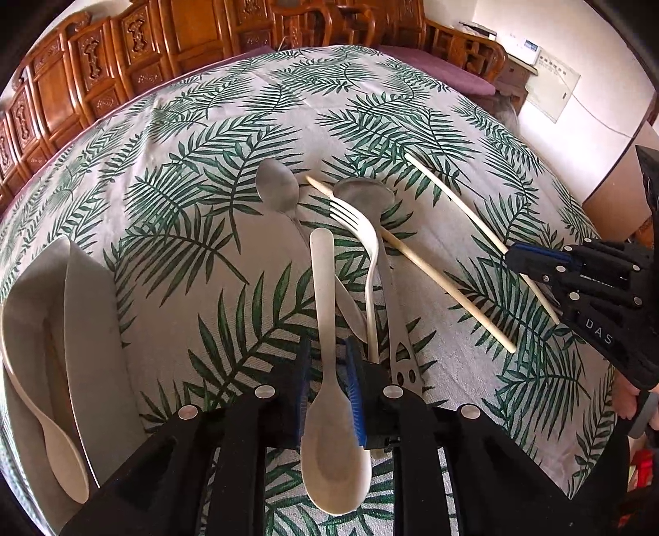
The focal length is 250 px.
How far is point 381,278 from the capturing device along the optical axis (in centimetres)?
14.8

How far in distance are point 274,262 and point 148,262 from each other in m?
0.10

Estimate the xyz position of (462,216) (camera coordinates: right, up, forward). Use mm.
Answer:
(106, 51, 177)

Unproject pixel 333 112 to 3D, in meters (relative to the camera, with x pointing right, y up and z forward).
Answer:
(0.004, 0.186, 0.236)

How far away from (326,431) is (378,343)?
0.177 ft

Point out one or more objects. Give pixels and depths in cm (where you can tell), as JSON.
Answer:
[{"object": "cream fork", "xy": [370, 243], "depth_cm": 14.8}, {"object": "cream plastic spoon", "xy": [329, 371], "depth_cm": 12.3}, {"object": "grey utensil tray", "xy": [90, 313]}]

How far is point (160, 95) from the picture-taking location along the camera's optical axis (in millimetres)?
296

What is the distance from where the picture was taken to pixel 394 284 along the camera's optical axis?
0.15m

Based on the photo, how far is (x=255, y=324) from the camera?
135 mm

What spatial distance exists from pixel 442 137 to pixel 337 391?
271 millimetres

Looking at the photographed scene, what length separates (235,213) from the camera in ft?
0.55

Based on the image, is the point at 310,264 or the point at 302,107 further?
the point at 302,107

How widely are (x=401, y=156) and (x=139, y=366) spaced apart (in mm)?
263

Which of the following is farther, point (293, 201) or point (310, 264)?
point (293, 201)

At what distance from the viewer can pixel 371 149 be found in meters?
0.21

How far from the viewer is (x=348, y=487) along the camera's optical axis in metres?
0.09

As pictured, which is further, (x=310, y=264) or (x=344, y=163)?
(x=344, y=163)

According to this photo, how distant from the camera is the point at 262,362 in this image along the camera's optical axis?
126 millimetres
